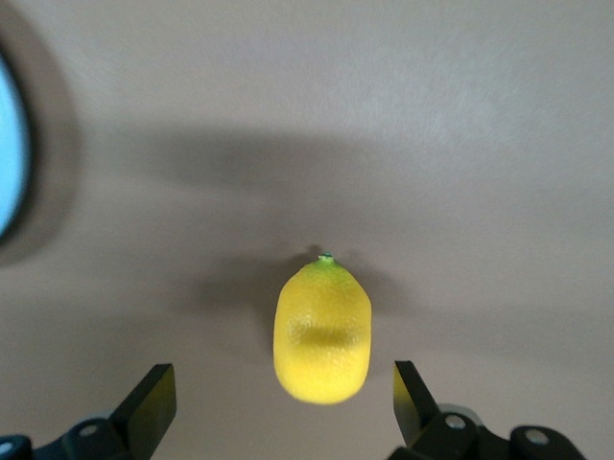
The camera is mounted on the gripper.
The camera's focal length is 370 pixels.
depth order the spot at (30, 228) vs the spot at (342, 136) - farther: The spot at (30, 228).
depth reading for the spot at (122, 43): 22.1 centimeters.
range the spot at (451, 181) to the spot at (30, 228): 28.7 centimeters.
